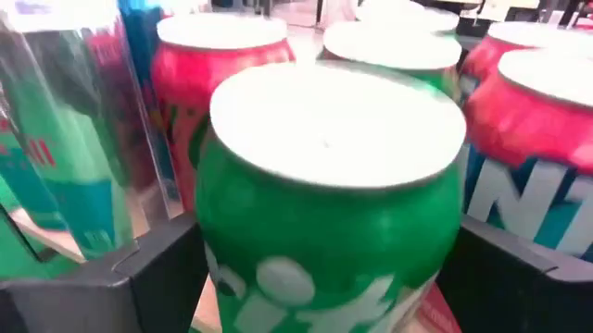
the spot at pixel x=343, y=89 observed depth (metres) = 0.08
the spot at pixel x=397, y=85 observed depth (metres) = 0.08
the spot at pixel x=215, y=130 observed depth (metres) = 0.07
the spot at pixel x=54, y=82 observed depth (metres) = 0.11
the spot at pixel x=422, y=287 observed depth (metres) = 0.07
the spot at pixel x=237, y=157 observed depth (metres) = 0.06
